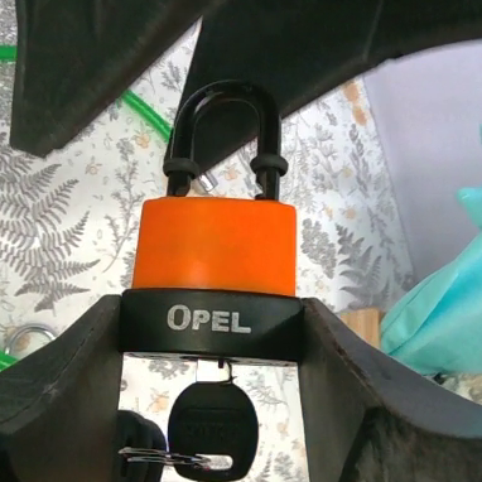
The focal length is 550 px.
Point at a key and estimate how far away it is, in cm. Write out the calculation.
Pixel: (211, 417)
Edge pixels: (168, 432), (258, 432)
Size in the image = 258 - 168 = 90 px
True size ≈ 2.2 cm
Distance from the camera = focal length * true size / size in the image = 550 * 2.2 / 90 = 13.4 cm
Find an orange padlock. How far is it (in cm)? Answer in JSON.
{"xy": [215, 244], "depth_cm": 13.8}
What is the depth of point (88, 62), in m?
0.12
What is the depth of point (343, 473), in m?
0.09
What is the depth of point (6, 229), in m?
0.43
